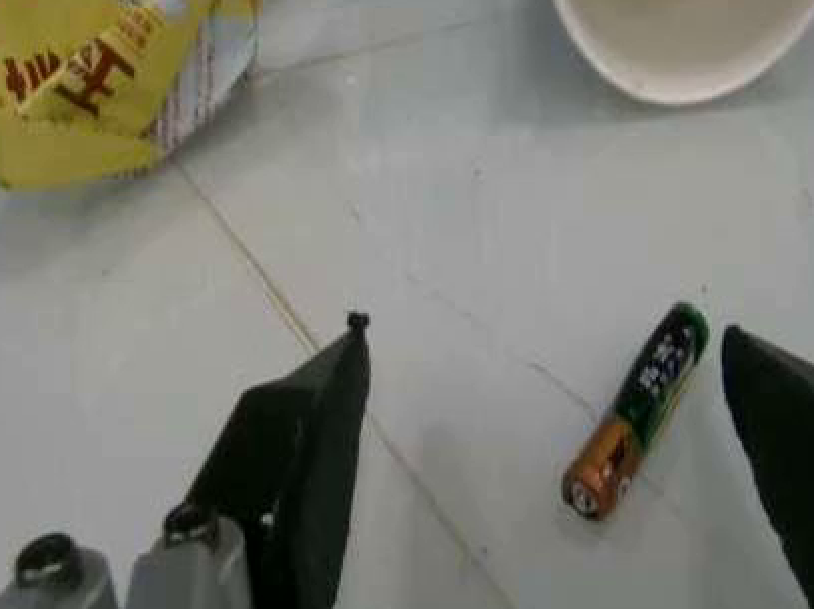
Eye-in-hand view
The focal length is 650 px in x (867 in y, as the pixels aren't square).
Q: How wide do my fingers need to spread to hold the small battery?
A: About 11 millimetres, judging by the image.
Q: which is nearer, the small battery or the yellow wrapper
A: The closer one is the small battery.
